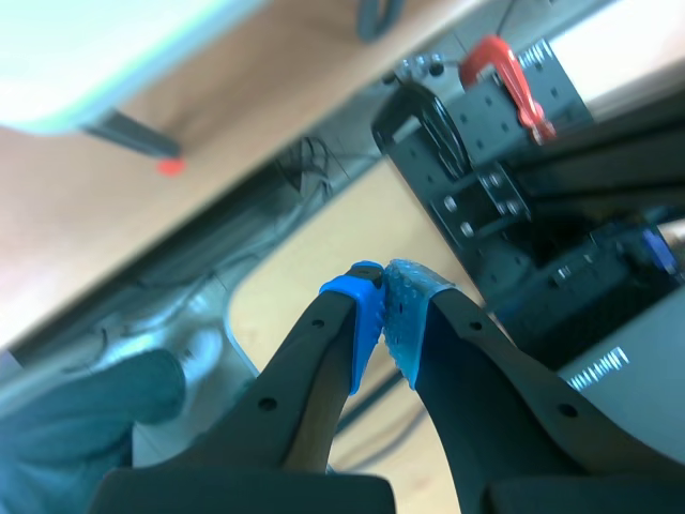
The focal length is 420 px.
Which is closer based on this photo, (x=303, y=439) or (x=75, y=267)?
(x=303, y=439)

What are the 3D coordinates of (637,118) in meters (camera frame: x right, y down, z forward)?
(0.144, -0.073, 0.206)

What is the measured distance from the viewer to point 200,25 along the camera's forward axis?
21.5cm

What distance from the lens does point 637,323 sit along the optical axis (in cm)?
36.5

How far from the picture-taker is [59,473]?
768 millimetres

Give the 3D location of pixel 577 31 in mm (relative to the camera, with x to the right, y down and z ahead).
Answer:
(237, -241, 427)

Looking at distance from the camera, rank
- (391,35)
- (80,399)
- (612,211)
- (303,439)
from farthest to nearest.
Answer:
(80,399), (391,35), (612,211), (303,439)

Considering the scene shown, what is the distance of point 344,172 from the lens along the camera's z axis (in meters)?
1.154

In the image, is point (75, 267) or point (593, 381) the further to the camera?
point (75, 267)

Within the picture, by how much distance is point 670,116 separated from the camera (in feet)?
0.624

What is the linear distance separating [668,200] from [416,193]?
0.228m

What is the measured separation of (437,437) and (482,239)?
0.218 meters

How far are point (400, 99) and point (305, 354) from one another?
0.400m

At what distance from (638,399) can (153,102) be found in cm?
53.9

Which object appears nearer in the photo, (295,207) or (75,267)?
(75,267)

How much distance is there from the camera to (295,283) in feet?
1.415

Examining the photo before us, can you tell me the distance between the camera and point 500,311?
1.439ft

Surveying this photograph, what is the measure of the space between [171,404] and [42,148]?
0.758 meters

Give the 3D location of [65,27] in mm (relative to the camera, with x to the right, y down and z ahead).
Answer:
(-136, -116, 203)

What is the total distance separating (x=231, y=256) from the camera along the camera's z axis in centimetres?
117.2

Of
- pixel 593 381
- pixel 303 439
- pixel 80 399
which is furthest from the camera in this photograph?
pixel 80 399

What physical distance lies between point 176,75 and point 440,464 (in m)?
0.495

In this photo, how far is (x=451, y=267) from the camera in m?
0.438
